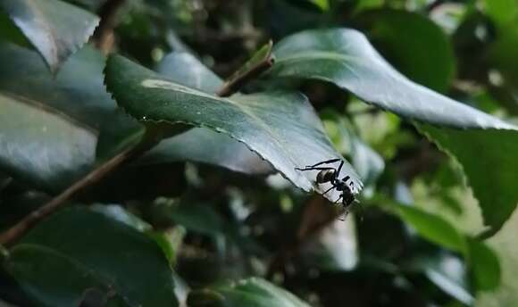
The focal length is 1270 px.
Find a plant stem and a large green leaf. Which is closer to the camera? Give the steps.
Plant stem: pixel (246, 77), depth: about 26.9 cm
Large green leaf: pixel (232, 118), depth: about 23.4 cm
Compare the depths: 23.4 < 26.9
Closer: large green leaf
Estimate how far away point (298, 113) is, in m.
0.257
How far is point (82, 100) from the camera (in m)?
0.295
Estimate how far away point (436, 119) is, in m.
0.260
